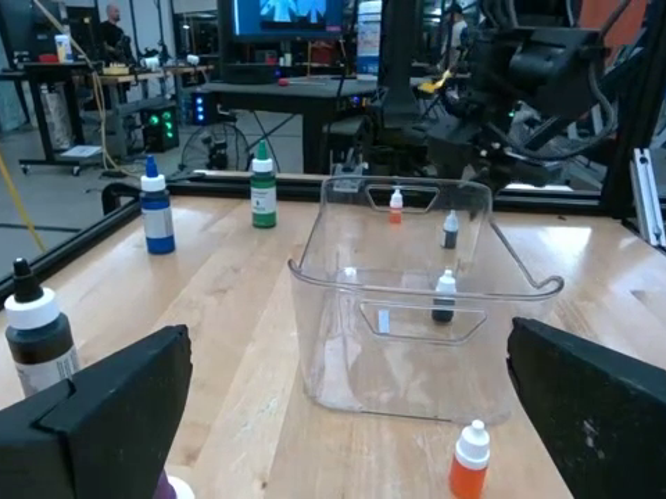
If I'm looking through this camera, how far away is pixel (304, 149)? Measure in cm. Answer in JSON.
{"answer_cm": 111.5}
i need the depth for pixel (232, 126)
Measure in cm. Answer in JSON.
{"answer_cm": 336.9}
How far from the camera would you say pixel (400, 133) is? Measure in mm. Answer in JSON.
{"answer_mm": 659}
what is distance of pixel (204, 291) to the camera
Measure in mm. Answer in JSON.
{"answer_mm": 454}
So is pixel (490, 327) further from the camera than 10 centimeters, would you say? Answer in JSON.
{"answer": true}
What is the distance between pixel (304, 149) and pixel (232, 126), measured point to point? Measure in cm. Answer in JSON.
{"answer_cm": 245.4}
